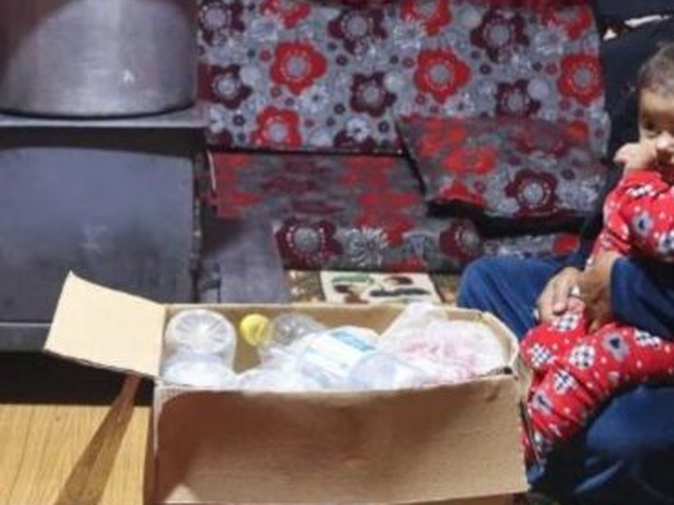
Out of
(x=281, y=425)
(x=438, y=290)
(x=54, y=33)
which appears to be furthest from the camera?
(x=438, y=290)

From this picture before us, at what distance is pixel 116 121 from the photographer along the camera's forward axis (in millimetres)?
2704

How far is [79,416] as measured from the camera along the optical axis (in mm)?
2842

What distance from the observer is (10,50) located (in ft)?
8.86

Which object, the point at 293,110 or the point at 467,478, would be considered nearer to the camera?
the point at 467,478

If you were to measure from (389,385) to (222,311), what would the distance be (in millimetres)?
340

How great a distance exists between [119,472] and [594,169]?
154cm

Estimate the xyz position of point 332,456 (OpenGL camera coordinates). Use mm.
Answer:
(-7, -242, -1994)

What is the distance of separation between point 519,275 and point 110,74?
0.82 metres

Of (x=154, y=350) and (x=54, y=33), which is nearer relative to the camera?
(x=154, y=350)

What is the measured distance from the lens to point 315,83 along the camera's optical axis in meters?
4.17

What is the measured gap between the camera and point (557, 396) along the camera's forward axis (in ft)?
8.30

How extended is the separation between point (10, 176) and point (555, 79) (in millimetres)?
1840

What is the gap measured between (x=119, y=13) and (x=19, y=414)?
713 millimetres

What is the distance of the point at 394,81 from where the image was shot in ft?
13.7

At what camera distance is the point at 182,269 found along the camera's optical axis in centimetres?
279

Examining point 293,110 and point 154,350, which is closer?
point 154,350

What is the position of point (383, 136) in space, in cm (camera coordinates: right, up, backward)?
(11, 29, -419)

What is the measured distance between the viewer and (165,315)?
2310mm

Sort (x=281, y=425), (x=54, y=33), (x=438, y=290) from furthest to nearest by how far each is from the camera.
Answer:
(x=438, y=290) → (x=54, y=33) → (x=281, y=425)

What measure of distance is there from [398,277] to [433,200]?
0.18m

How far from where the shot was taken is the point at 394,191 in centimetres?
385

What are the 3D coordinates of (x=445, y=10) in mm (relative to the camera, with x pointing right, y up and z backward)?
(267, 603, -4179)
